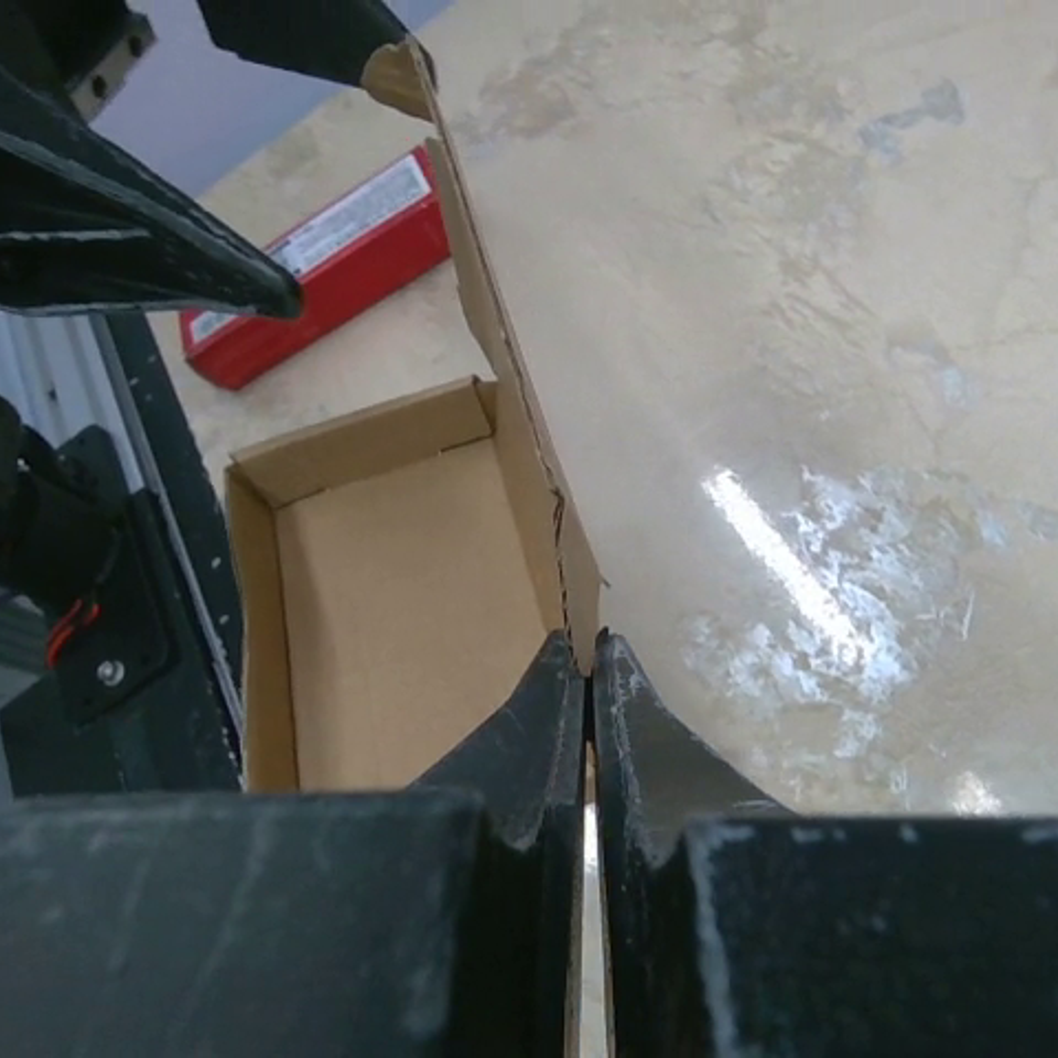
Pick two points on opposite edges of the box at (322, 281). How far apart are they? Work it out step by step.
Actual size: about 6.1 cm
Opposite edges: (291, 231), (347, 321)
Size in the image = sqrt((347 - 291)^2 + (321 - 231)^2) = 106 px
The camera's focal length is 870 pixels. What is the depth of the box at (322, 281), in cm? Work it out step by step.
Distance from the camera = focal length * actual size / size in the image = 870 * 6.1 / 106 = 50.1 cm
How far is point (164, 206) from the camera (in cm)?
19.6
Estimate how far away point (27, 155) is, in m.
0.18
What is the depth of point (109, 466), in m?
0.54
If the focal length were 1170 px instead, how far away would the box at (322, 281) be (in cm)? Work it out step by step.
Distance from the camera = focal length * actual size / size in the image = 1170 * 6.1 / 106 = 67.3 cm
